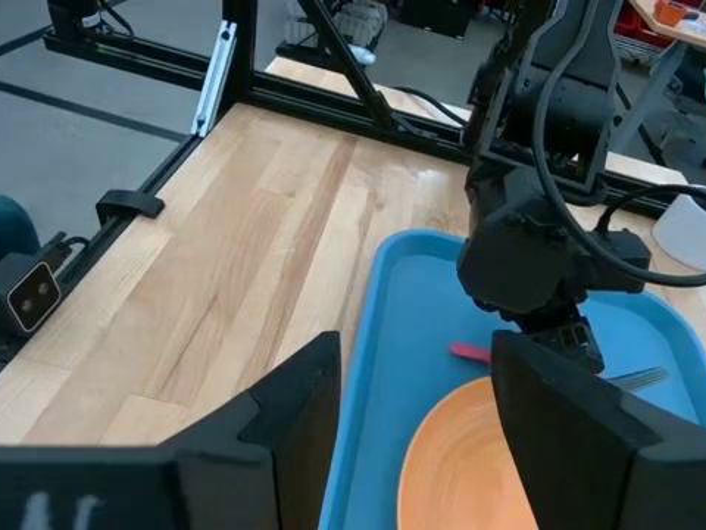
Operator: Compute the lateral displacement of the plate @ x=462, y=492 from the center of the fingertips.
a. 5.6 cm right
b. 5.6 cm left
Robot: a
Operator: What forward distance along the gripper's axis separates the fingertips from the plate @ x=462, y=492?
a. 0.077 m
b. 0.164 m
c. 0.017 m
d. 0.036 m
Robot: b
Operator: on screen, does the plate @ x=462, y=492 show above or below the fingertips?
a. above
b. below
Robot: b
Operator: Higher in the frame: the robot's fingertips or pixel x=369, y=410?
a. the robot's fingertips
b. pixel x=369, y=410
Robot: a
